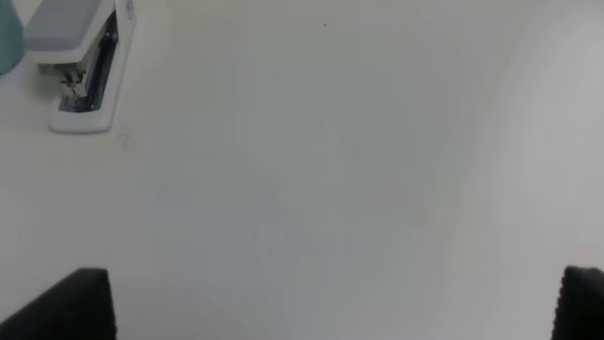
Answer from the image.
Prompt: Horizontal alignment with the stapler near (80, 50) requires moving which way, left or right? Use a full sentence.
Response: To line up with the stapler near (80, 50), the gripper must shift left.

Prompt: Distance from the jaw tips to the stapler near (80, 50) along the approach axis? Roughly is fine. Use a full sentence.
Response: Measured along the approach axis, the fingertips are short of the stapler near (80, 50) by 31 centimetres.

